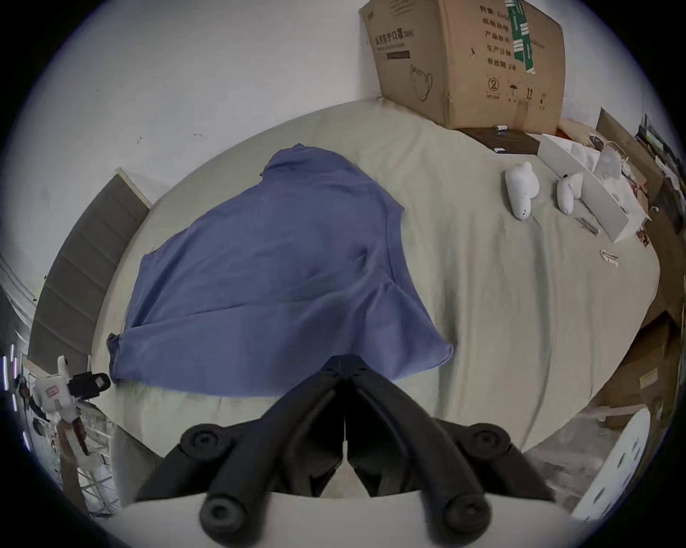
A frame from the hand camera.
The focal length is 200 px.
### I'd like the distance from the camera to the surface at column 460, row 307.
The camera sees the surface at column 460, row 307 at a depth of 17.2 cm.

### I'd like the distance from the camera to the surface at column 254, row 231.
The camera sees the surface at column 254, row 231 at a depth of 30.2 cm.

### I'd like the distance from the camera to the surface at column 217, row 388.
The camera sees the surface at column 217, row 388 at a depth of 18.3 cm.

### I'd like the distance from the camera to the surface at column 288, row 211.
The camera sees the surface at column 288, row 211 at a depth of 30.3 cm.

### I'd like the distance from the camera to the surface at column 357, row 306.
The camera sees the surface at column 357, row 306 at a depth of 19.4 cm.

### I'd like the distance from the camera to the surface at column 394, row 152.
The camera sees the surface at column 394, row 152 at a depth of 34.6 cm.

